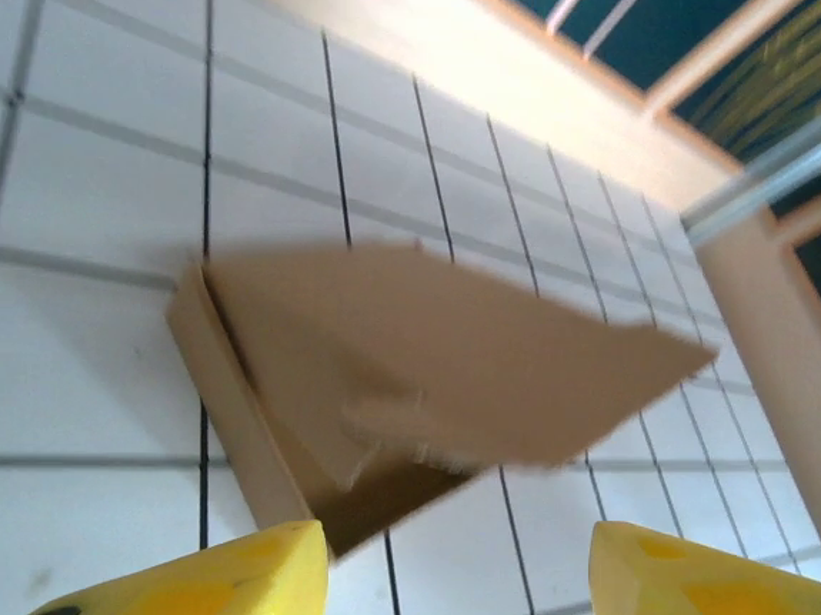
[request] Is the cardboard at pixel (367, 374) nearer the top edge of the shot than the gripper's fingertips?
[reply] Yes.
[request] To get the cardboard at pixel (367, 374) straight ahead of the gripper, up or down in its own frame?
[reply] Go down.
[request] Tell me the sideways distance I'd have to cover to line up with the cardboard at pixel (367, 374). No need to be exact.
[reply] Maybe 3 cm to the left.
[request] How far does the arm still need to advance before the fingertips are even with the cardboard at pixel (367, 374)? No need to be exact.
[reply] 11 cm along the approach axis.
